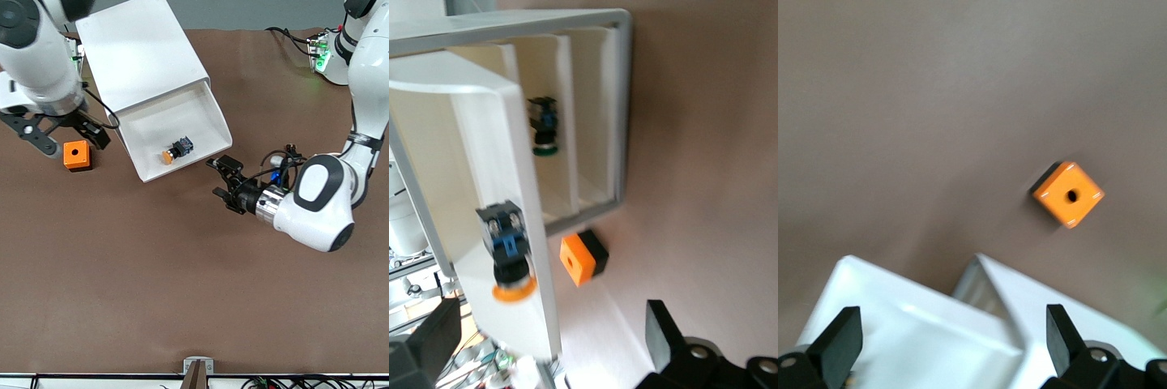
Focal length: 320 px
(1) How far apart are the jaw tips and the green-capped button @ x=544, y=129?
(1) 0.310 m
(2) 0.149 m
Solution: 1
